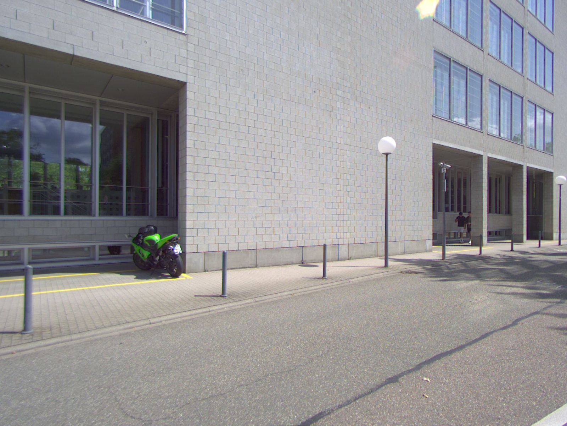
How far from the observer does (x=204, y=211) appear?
368 inches

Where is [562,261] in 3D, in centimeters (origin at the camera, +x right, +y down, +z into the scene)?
(924, 153, 1119)

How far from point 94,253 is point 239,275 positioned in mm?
4603

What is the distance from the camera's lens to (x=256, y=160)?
33.4 feet

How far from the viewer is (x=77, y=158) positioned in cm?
2196

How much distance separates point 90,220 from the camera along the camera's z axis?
10.1 meters

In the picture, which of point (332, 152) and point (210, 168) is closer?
point (210, 168)

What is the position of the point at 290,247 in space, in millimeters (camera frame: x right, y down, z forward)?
(222, 1046, 10947)

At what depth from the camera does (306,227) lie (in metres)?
11.4

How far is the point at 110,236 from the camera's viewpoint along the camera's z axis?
34.2 feet

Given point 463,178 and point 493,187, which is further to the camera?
point 493,187

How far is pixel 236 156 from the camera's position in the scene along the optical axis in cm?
989

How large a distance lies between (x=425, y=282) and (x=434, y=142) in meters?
10.1

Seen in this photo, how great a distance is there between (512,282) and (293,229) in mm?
6004

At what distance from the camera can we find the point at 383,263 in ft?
35.3

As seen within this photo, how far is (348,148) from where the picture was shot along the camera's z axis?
1243cm

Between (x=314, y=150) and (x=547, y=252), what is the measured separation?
1070 cm

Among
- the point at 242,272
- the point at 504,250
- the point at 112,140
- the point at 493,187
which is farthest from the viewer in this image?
the point at 493,187

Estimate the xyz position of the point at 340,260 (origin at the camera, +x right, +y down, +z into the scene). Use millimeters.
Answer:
(1902, 1506, 11526)

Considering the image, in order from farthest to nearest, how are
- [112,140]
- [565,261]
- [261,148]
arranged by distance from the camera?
[112,140] → [565,261] → [261,148]

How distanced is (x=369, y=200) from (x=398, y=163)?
2.31 m

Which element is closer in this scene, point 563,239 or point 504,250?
point 504,250

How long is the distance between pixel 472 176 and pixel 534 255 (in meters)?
6.66
